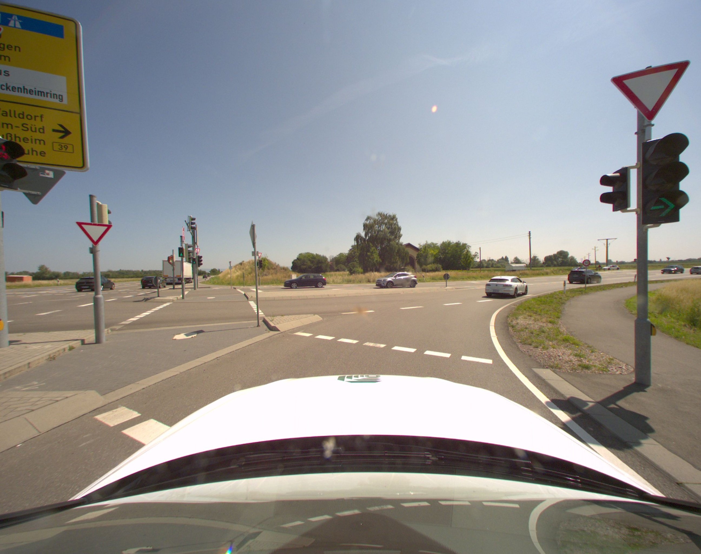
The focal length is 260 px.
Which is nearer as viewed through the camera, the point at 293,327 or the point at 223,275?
the point at 293,327

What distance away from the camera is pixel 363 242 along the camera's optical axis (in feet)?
216

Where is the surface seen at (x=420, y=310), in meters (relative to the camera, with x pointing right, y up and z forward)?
(2.84, -1.50, 11.50)

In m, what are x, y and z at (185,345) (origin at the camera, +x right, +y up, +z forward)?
(-3.71, -1.51, 5.74)

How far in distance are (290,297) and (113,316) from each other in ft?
27.2

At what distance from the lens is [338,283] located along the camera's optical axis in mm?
33434

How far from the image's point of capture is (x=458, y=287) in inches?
1021

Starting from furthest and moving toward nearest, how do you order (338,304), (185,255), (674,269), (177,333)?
1. (674,269)
2. (185,255)
3. (338,304)
4. (177,333)

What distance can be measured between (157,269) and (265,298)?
35081 millimetres

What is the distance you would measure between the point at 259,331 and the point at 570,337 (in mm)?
8134

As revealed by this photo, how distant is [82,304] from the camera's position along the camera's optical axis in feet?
45.9

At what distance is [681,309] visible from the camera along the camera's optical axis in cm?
1094

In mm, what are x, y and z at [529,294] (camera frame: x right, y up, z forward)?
(12699, -1410, 19164)

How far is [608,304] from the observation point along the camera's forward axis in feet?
50.3

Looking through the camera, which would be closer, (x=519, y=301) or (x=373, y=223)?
(x=519, y=301)

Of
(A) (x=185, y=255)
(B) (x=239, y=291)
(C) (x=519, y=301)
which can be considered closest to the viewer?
(C) (x=519, y=301)

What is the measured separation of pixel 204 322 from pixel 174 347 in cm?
331

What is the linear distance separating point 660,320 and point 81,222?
18.0 meters

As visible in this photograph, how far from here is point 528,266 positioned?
7249 cm

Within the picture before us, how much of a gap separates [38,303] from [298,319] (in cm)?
1760

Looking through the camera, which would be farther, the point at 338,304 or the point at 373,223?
the point at 373,223

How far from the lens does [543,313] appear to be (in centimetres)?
1115

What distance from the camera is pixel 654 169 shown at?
11.6 feet
